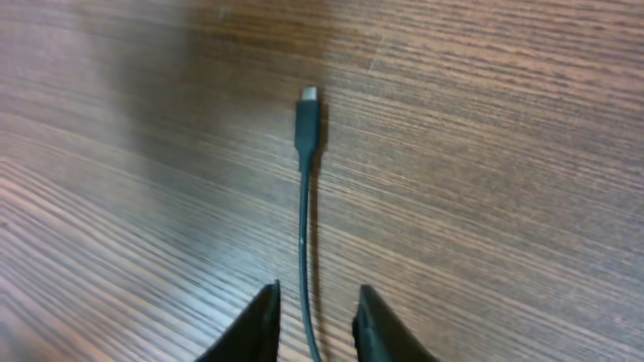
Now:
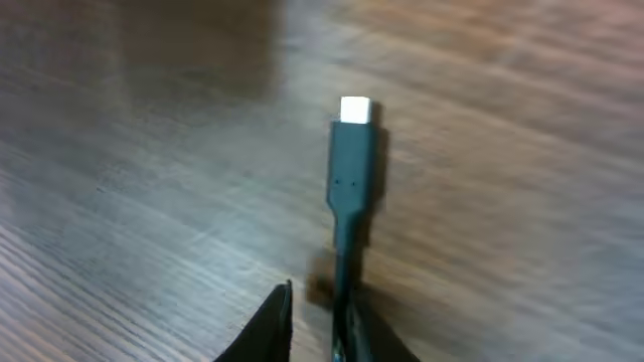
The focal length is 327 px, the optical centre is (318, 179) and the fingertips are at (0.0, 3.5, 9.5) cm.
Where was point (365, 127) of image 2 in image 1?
[315, 102]
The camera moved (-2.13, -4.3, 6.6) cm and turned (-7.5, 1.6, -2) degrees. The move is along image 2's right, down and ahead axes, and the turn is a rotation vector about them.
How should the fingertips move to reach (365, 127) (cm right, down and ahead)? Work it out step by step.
In image 1: (315, 102)
Lens distortion: small
Corrected for the turn = (315, 102) rotated by (7.5, -1.6, 2) degrees = (309, 55)
Shift in y = 55 - 127 = -72 px
Pixels from centre = 55 - 179 = -124 px
Depth = (focal length * move down - pixels from centre * move ahead) / shift = (327 * (-4.3) - (-124) * 6.6) / (-72) = (-1406.1 - (-818.4)) / (-72) = -587.7 / (-72) = 8.2 cm
Right of the camera = (x - centre x) * depth / focal length = (365 - 318) * 8.2 / 327 = 1.2 cm
Down from the camera = (y - centre y) * depth / focal length = (127 - 179) * 8.2 / 327 = -1.3 cm
Offset = (right, down, depth) - fingertips = (1.2, -1.3, 8.2) - (0.0, 3.5, 9.5) = (1.2, -4.8, -1.3) cm
Would closing now pinch that exact spot? no
